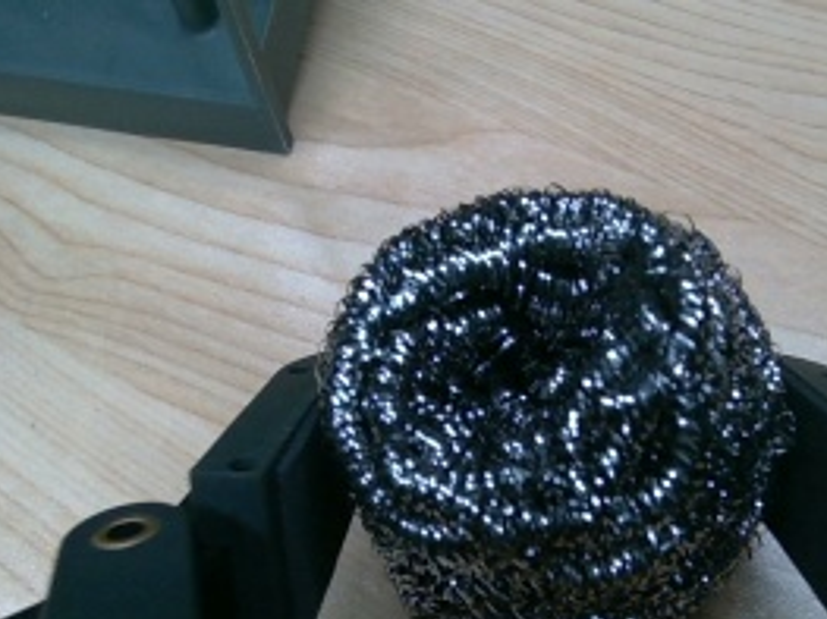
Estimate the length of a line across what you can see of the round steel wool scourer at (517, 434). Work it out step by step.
Actual size ≈ 4.7 cm
Opposite edges: (353, 496), (768, 340)
Apparent size = sqrt((768 - 353)^2 + (496 - 340)^2) = 443 px
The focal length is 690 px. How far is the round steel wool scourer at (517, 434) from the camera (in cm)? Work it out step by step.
Depth = focal length * actual size / apparent size = 690 * 4.7 / 443 = 7.3 cm
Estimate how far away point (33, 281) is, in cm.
13.7
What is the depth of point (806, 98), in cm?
15.1
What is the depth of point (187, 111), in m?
0.142
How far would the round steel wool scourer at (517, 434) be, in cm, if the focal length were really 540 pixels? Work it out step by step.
Depth = focal length * actual size / apparent size = 540 * 4.7 / 443 = 5.7 cm
